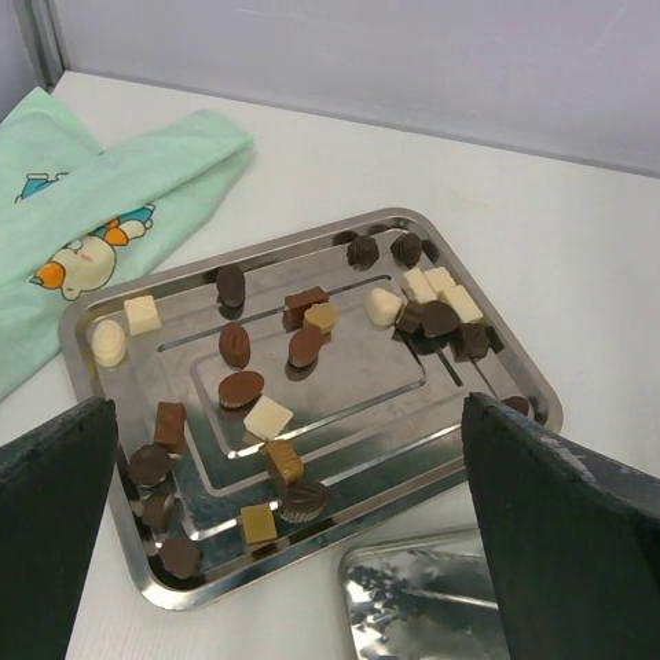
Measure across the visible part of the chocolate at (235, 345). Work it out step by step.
Actual size ≈ 3.6 cm
Edge pixels: (235, 322), (235, 366)
Size in the image = 366 - 322 = 44 px
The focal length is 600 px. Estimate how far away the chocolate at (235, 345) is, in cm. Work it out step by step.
Distance = focal length · actual size / size in the image = 600 · 3.6 / 44 = 49.1 cm
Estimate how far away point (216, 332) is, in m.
0.489
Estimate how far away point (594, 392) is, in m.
0.494
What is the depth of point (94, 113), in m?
0.617
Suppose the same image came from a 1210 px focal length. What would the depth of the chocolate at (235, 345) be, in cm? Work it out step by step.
Distance = focal length · actual size / size in the image = 1210 · 3.6 / 44 = 99.0 cm
